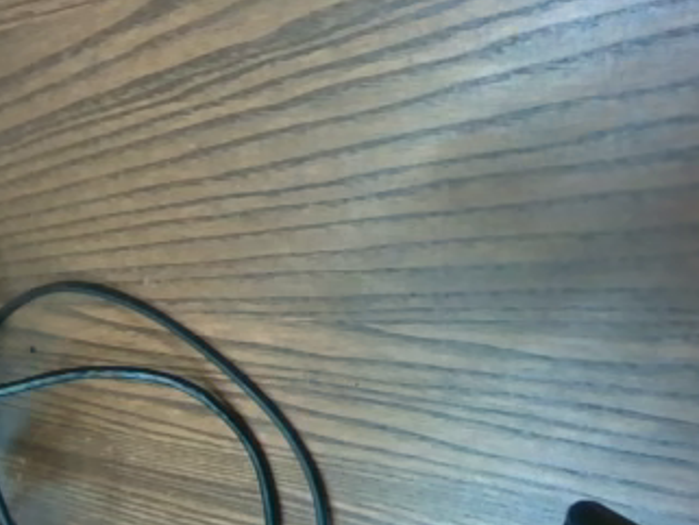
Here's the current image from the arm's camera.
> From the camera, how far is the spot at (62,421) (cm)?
31.6
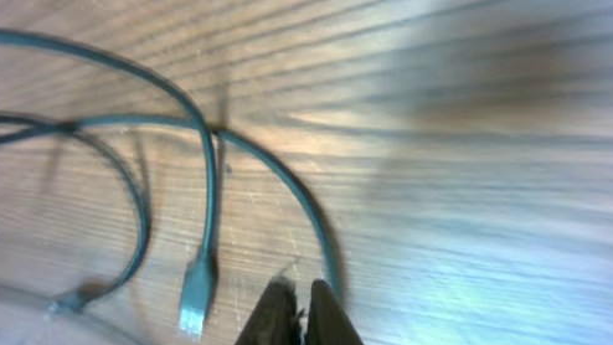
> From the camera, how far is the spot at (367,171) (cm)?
13.7
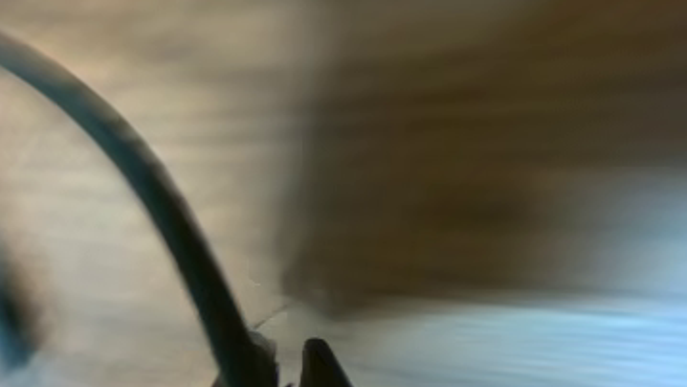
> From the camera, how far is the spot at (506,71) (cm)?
6.8
